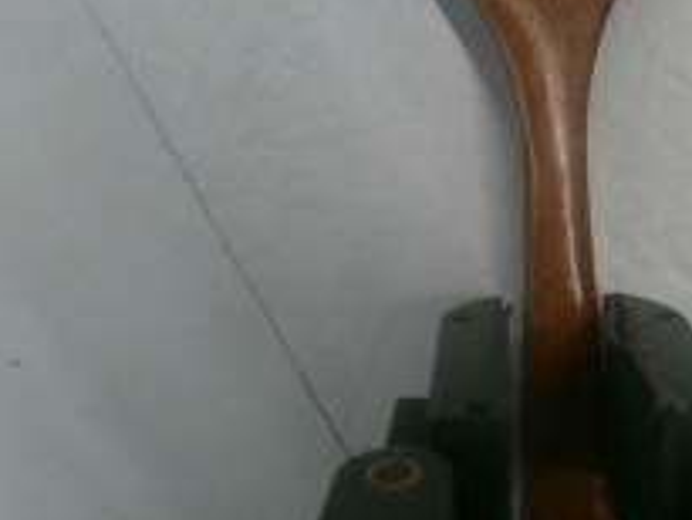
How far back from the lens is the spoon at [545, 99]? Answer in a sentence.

From the lens, the spoon at [545, 99] is about 8.7 centimetres away.

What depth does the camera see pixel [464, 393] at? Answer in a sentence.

Pixel [464, 393] appears at a camera distance of 7.4 centimetres.

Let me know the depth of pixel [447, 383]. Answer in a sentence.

The z-distance from the camera to pixel [447, 383] is 7.5 centimetres.

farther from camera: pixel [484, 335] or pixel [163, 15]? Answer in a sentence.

Of the two, pixel [484, 335] and pixel [163, 15], the farther is pixel [163, 15].

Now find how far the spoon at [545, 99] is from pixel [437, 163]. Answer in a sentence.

Going straight from pixel [437, 163] to the spoon at [545, 99] covers 2.8 centimetres.

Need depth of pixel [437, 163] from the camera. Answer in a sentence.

The image puts pixel [437, 163] at a depth of 11.2 centimetres.

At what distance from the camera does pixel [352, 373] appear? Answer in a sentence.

The distance between the lens and pixel [352, 373] is 11.5 centimetres.

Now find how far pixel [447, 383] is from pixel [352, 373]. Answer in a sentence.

Pixel [352, 373] and pixel [447, 383] sit about 4.1 centimetres from each other.

